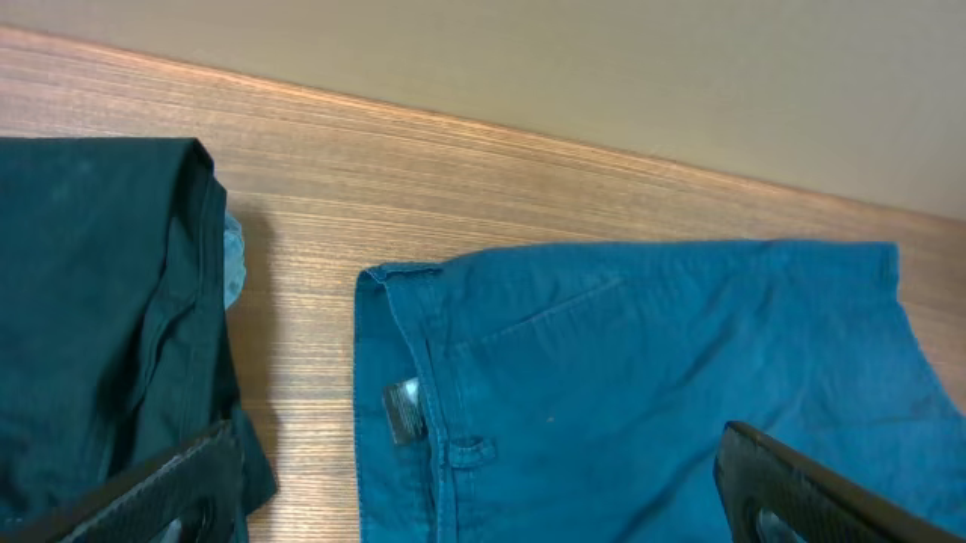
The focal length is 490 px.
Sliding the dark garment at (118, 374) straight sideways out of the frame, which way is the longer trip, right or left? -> right
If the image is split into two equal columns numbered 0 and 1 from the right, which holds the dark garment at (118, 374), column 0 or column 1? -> column 1
